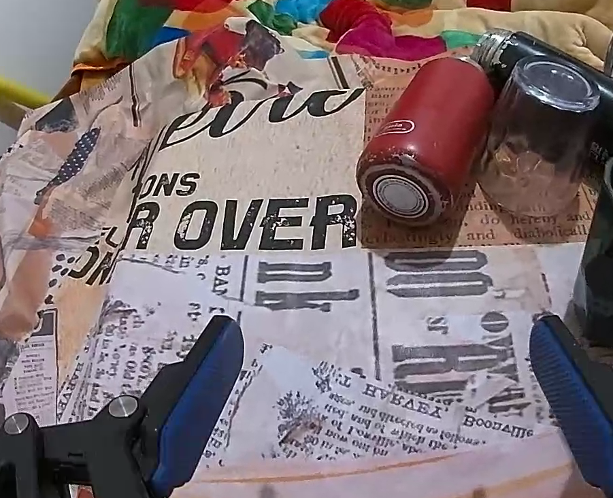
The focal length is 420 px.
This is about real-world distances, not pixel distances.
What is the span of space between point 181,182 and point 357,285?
158 millimetres

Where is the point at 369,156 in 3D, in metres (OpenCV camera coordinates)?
(0.032, -0.048, 0.215)

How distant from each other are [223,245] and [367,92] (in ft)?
0.58

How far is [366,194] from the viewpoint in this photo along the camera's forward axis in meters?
0.23

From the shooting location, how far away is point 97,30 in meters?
0.65

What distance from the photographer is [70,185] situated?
1.422 ft

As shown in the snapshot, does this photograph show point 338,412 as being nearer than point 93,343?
Yes

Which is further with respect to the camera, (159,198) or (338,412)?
(159,198)

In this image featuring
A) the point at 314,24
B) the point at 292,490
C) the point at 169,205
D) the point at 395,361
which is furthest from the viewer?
the point at 314,24

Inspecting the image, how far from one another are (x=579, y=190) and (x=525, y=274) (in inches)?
3.45

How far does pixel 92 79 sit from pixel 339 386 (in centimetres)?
73.6

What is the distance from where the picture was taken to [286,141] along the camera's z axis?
311 millimetres

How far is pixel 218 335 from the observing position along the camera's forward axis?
10.7cm

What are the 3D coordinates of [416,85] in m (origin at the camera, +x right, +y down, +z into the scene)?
(0.065, -0.101, 0.237)

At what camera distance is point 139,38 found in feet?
1.91

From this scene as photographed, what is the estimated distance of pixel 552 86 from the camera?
0.19 metres

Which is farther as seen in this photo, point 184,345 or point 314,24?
point 314,24

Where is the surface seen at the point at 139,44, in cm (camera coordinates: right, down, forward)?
(-28.5, -31.6, 58.3)

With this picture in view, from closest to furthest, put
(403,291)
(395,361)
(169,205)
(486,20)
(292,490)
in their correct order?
(292,490) → (395,361) → (403,291) → (169,205) → (486,20)

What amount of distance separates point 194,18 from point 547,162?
1.813 ft

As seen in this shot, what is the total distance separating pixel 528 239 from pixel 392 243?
8.4 cm

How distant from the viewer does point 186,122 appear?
0.35 meters

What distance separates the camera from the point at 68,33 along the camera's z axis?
130.9 cm
